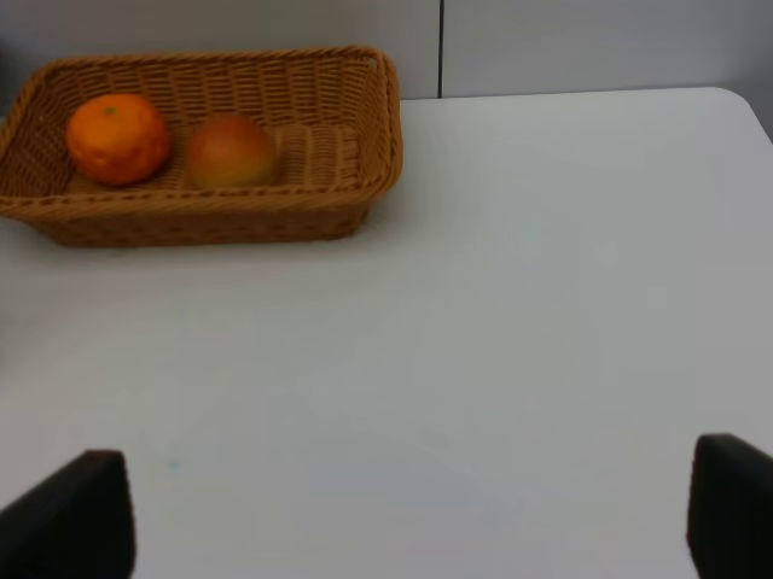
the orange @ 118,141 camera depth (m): 0.521
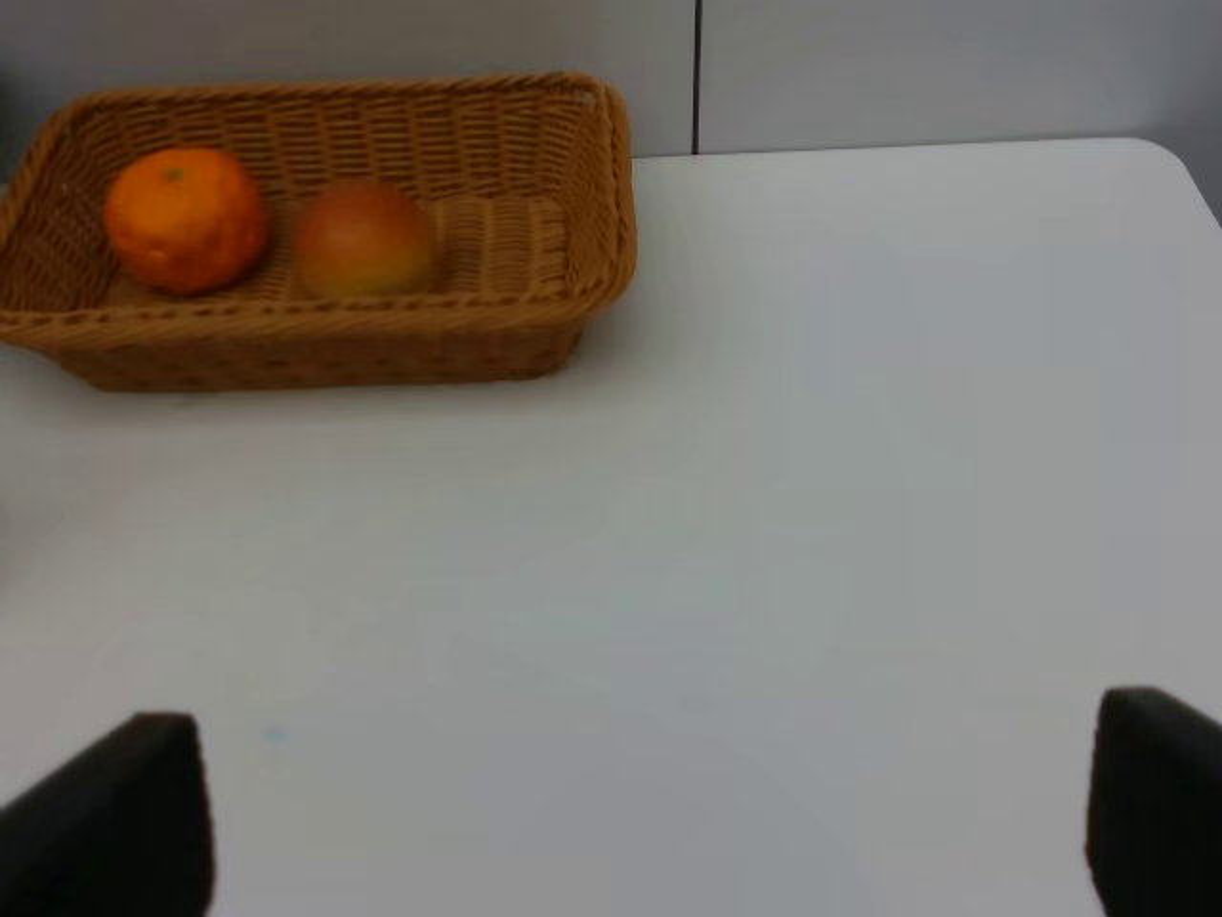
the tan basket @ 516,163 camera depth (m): 0.594
